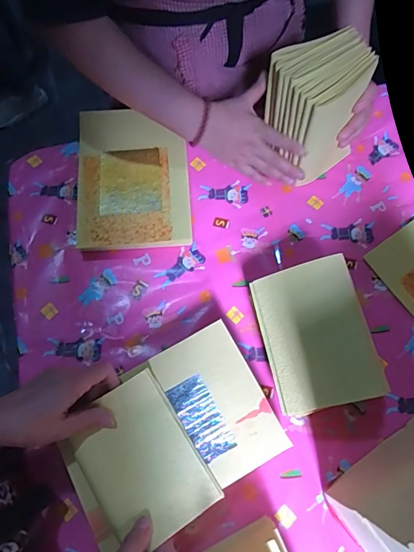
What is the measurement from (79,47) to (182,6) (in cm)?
15.5

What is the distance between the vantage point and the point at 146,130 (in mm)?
617

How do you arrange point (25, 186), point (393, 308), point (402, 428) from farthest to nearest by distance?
point (25, 186) > point (393, 308) > point (402, 428)

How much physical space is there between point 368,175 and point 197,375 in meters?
0.404

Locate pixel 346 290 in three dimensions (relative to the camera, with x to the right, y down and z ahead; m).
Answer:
(0.158, 0.017, 0.462)

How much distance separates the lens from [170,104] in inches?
21.03

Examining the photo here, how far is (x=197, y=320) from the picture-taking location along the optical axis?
0.559 meters

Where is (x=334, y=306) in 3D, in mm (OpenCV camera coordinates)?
(144, 34, 464)

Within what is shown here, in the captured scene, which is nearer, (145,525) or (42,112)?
(145,525)

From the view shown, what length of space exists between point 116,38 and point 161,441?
474 mm

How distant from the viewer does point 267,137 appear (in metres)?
0.543

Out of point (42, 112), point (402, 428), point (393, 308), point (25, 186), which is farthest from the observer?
point (42, 112)

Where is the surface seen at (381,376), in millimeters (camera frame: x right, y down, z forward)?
(183, 106, 431)

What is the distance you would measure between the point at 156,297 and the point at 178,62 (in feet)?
1.168

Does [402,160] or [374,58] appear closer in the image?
[374,58]

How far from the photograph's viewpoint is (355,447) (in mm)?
510

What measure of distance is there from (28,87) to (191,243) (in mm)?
1322

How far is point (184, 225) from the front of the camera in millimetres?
571

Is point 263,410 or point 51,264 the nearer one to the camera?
point 263,410

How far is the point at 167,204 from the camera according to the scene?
0.589m

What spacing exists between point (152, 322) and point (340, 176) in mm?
360

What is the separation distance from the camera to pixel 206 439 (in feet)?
1.505

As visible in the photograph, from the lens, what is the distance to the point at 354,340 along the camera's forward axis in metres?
0.445
